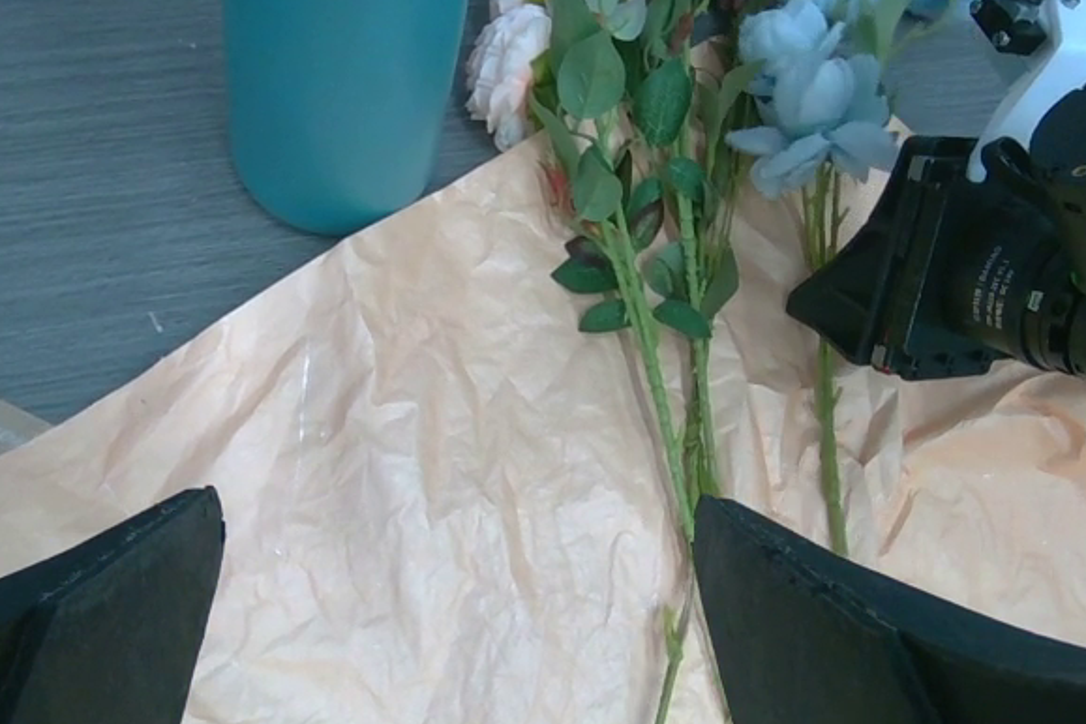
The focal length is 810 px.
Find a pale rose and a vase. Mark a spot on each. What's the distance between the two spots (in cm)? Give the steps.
Pale rose: at (516, 38), depth ≈ 37.8 cm
Vase: at (344, 27), depth ≈ 25.5 cm
Difference in the image plane ≈ 8.1 cm
Depth difference = 37.8 - 25.5 = 12.3 cm
Distance = √(difference in the image plane² + depth difference²) = √(8.1² + 12.3²) = 14.7 cm
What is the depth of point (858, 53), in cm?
39.1
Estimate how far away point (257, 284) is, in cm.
37.8
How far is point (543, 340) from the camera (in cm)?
40.5
